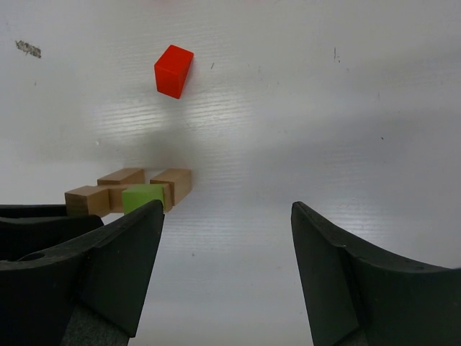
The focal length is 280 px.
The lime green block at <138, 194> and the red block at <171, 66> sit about 12 cm from each other.
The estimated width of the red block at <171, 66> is 3 cm.
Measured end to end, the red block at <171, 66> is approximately 5 cm.
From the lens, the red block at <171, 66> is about 26 cm away.
